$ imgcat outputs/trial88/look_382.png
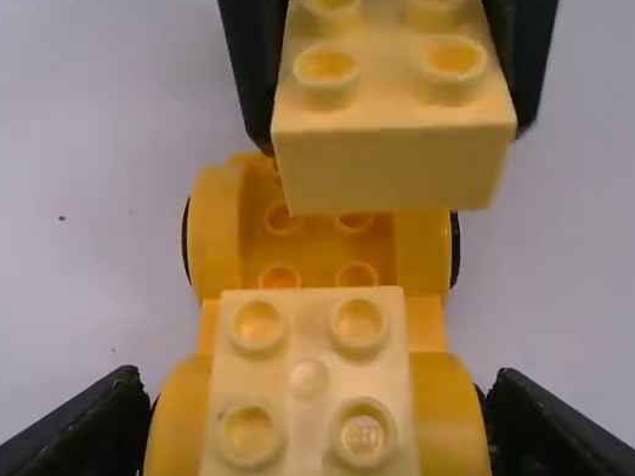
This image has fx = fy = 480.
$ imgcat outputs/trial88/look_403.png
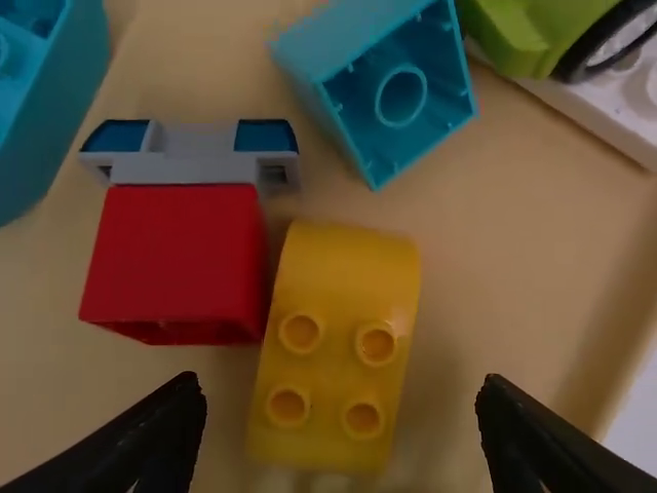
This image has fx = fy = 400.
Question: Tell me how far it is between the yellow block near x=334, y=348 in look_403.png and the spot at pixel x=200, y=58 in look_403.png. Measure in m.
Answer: 0.084

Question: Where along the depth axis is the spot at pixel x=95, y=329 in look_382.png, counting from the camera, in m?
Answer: 0.125

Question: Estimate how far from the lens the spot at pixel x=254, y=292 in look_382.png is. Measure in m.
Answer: 0.082

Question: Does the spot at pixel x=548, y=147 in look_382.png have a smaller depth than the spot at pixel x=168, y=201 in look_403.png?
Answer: no

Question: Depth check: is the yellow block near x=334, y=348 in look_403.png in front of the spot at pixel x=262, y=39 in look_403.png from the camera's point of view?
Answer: yes

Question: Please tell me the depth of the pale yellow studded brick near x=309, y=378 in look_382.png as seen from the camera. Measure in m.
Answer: 0.074

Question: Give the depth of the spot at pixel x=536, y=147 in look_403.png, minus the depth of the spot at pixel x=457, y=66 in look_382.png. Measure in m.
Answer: 0.044

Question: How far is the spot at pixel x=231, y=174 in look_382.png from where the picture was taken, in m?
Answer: 0.104

